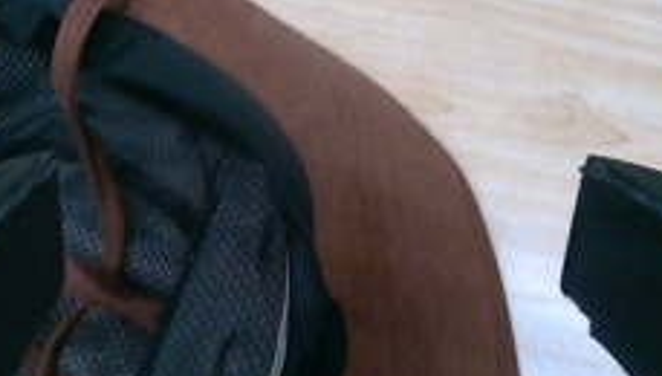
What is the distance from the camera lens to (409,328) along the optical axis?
8.04 inches

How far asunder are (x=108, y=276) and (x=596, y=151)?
19.0 cm

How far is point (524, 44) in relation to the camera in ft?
0.926

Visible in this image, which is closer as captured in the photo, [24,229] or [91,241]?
[24,229]

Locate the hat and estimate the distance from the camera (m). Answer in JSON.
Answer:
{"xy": [406, 247], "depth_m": 0.212}

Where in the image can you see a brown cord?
[93, 166]

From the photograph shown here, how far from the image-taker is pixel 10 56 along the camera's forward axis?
0.193 m

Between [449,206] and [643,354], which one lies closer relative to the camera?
[643,354]

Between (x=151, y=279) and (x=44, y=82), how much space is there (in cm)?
7.7

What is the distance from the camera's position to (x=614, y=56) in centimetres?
28.3

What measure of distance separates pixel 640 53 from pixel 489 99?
0.073 metres

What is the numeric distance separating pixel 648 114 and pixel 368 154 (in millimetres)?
127

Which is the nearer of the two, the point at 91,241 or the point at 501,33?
the point at 91,241

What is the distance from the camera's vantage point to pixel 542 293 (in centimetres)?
22.9

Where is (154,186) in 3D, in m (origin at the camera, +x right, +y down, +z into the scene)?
(-0.060, 0.000, 0.206)

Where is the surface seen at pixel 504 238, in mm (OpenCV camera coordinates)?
(61, 18, 237)

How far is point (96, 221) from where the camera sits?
0.208 metres

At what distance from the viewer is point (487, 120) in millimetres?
262

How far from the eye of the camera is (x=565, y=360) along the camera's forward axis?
0.717 ft
